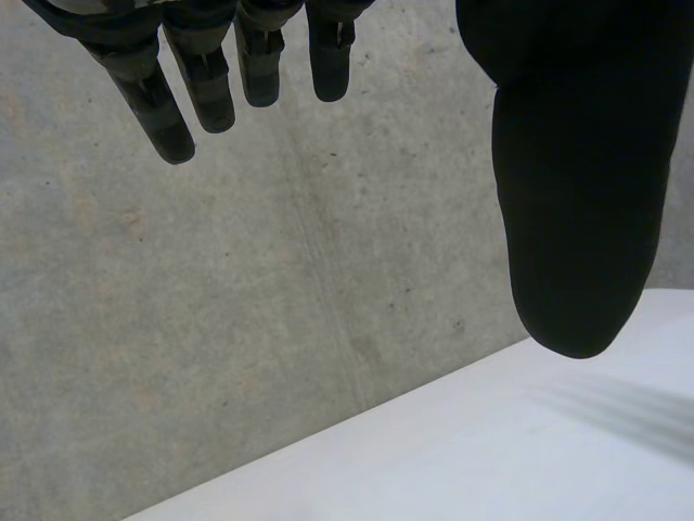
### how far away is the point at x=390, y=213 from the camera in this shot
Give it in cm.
73.8 cm.

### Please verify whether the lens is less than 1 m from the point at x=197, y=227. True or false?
True.

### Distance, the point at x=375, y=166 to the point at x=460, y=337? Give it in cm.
34.2 cm.

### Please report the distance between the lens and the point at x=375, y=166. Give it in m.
0.731 m.

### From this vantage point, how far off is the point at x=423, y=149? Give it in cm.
75.8 cm.

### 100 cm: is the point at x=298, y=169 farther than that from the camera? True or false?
False.

